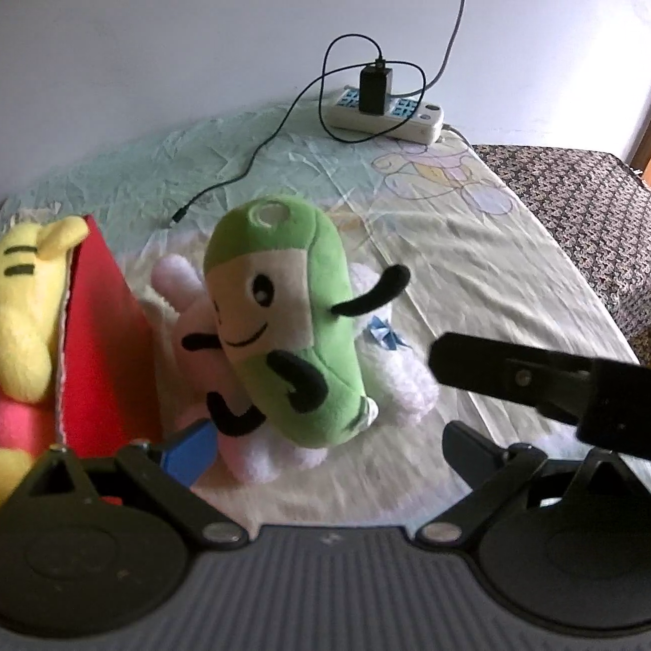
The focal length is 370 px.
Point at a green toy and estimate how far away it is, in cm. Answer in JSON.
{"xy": [276, 263], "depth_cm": 15.8}
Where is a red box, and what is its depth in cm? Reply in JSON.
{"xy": [109, 398], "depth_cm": 17.3}
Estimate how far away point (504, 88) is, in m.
0.60
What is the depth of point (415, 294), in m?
0.32
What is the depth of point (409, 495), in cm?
22.5
